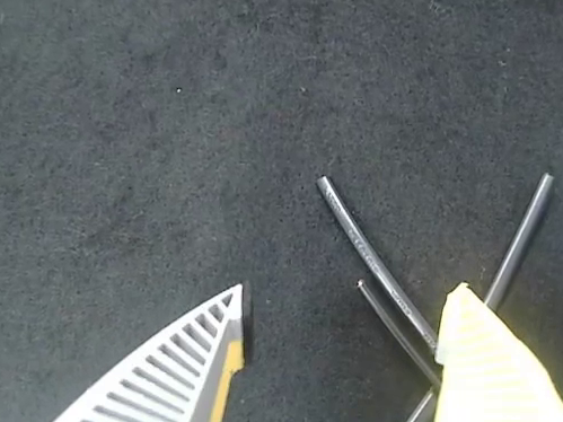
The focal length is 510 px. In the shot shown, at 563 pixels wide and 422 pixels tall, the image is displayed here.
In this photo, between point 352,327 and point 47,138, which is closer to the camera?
point 352,327

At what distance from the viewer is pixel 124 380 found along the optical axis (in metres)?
0.092

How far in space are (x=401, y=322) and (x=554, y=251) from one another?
55 mm

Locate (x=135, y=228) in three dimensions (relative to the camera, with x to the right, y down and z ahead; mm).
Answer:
(-50, 6, 175)

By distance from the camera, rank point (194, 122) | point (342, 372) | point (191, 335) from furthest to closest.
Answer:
point (194, 122)
point (342, 372)
point (191, 335)

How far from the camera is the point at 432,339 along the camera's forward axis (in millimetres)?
161

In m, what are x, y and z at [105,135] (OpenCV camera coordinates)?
(-0.063, -0.027, 0.184)

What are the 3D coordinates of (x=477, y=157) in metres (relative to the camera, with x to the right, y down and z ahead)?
(0.066, -0.018, 0.176)

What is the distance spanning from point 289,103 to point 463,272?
82 mm

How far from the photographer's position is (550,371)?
159 millimetres

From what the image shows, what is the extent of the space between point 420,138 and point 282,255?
62mm

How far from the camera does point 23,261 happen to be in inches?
6.86

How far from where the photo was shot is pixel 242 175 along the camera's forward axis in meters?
0.178

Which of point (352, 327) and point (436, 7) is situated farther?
point (436, 7)

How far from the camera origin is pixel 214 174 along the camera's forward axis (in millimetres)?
178

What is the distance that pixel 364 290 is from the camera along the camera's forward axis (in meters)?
0.166

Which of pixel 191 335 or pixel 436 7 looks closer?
pixel 191 335

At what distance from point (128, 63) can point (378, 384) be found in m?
0.142

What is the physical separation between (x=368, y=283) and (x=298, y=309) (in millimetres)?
24

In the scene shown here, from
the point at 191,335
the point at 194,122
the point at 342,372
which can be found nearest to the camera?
the point at 191,335

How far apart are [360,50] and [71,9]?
0.110 meters

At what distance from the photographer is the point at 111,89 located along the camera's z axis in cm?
18.8

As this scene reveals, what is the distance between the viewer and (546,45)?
7.27 inches
